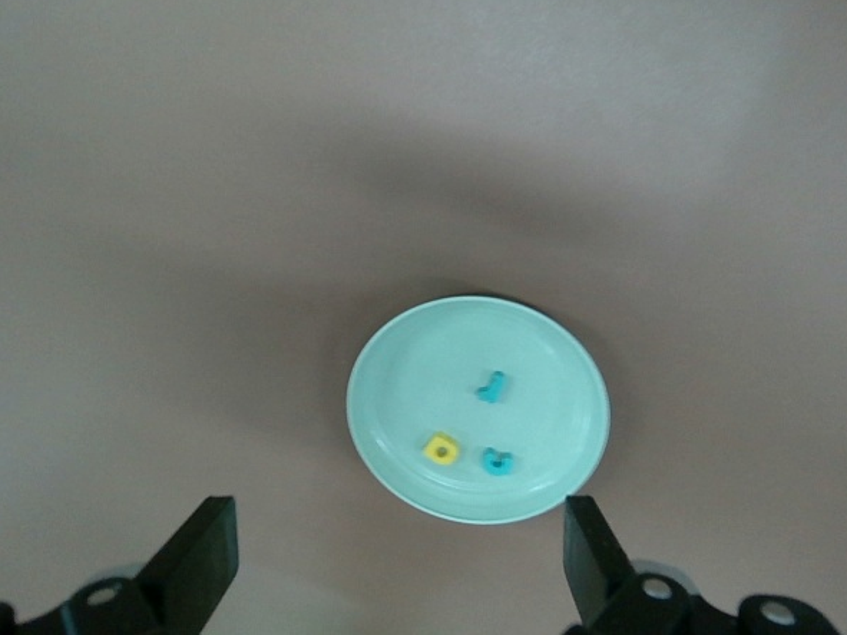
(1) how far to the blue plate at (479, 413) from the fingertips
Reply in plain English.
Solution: 28.7 centimeters from the fingertips.
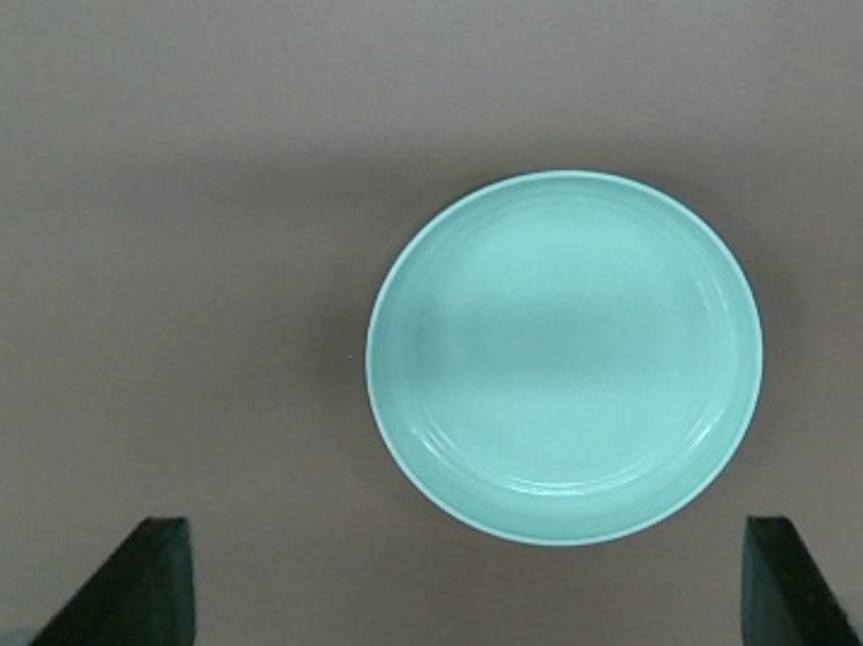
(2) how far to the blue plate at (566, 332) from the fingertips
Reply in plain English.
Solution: 32.2 centimeters from the fingertips.
